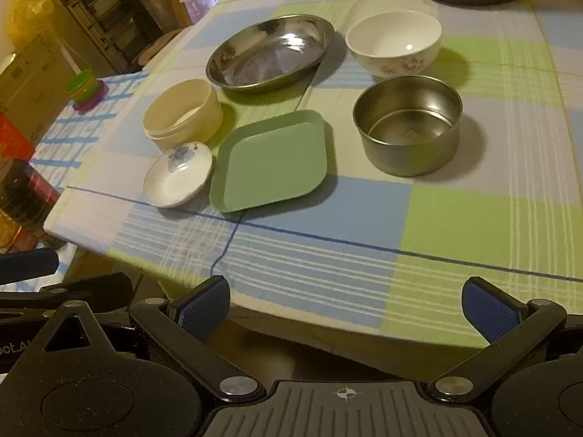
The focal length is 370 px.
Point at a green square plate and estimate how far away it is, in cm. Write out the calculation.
Position in the image: (268, 161)
Edge pixels: (213, 175), (325, 146)
Apparent span = √((325 - 213)² + (175 - 146)²) = 116 px
True span ≈ 13.9 cm
Depth = focal length × true span / apparent span = 370 × 13.9 / 116 = 44.3 cm
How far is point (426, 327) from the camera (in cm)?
27.4
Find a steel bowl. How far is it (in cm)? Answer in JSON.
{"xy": [408, 119], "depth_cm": 41.5}
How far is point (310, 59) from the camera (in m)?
0.545
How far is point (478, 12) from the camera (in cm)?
55.3
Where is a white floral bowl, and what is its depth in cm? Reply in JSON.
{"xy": [391, 43], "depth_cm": 48.0}
